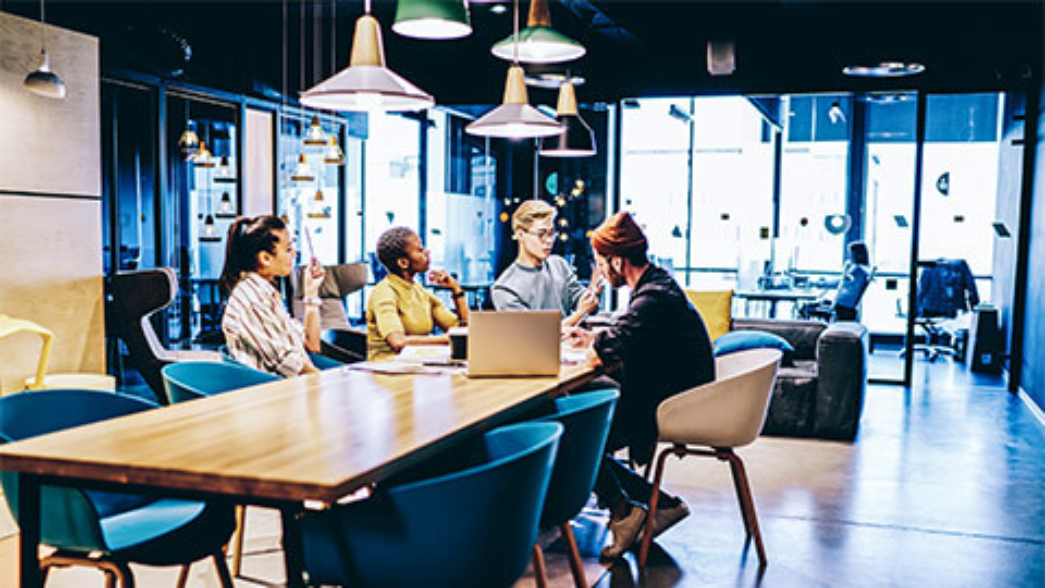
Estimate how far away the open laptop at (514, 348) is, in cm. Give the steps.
Edges: (467, 344), (561, 344)
True size ≈ 33.7 cm
Size in pixels = 561 - 467 = 94 px
Focal length ≈ 900 px
Distance = focal length * true size / size in pixels = 900 * 33.7 / 94 = 322.7 cm
